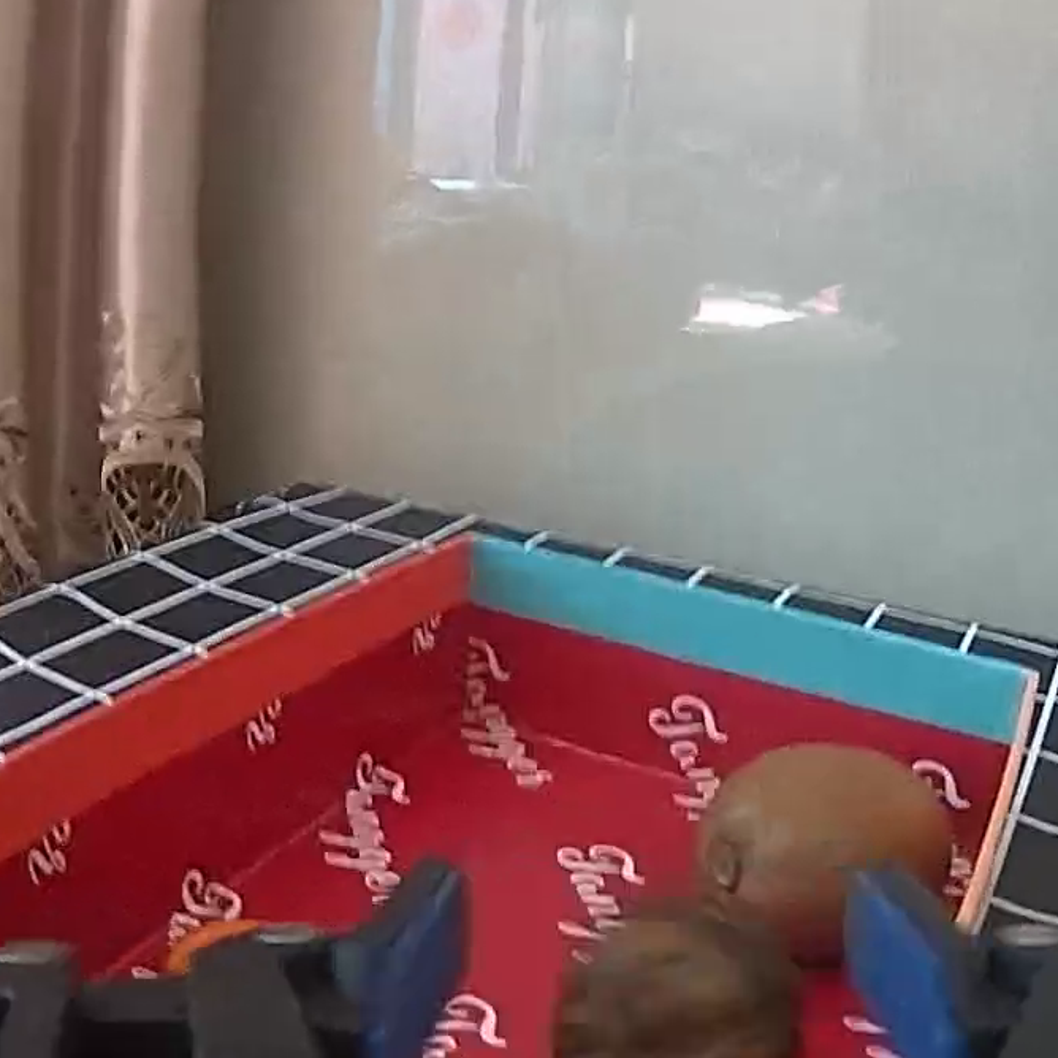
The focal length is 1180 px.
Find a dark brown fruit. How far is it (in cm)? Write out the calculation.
Position in the image: (799, 818)
Edge pixels: (733, 902), (915, 778)
Size in the image = √((915 − 733)² + (902 − 778)²) = 220 px
True size ≈ 4.8 cm
Depth = focal length × true size ÷ size in the image = 1180 × 4.8 ÷ 220 = 25.7 cm
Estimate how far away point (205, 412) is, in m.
0.655
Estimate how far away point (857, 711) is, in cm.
30.1
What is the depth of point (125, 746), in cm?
22.1
